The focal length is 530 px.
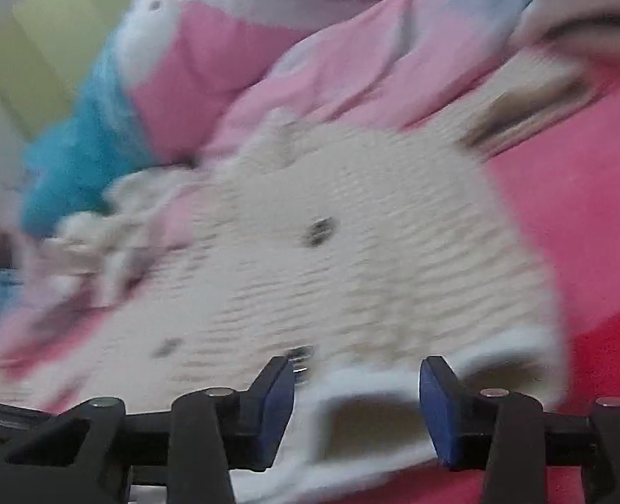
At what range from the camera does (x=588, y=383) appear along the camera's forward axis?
185mm

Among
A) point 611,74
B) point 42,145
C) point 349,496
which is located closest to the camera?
point 349,496

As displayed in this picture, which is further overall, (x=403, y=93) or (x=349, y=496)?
(x=403, y=93)

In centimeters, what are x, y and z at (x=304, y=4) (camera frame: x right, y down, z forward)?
(-1.6, -41.0, 81.2)

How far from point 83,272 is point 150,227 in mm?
203

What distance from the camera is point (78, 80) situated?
2.17 metres

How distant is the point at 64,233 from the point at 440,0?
0.76m

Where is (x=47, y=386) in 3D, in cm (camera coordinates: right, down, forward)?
(-39.3, 19.7, 69.7)

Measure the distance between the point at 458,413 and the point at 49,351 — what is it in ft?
3.19

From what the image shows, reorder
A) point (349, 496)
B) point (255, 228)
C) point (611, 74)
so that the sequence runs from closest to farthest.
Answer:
point (349, 496)
point (611, 74)
point (255, 228)

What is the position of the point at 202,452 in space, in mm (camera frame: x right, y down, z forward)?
(-18, 32, 79)

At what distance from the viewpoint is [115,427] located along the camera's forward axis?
0.09 m

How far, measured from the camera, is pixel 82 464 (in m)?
0.07

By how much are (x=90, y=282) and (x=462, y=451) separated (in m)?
0.95

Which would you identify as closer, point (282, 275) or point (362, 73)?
point (282, 275)

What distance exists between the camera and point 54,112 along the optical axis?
222.4cm

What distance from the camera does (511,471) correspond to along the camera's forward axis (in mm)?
69

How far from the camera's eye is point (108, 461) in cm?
7.5

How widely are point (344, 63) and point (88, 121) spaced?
54.6 centimetres

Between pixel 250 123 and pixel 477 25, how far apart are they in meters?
0.41

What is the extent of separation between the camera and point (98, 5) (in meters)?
2.06

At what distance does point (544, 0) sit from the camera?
0.41 m

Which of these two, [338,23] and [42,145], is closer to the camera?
[338,23]
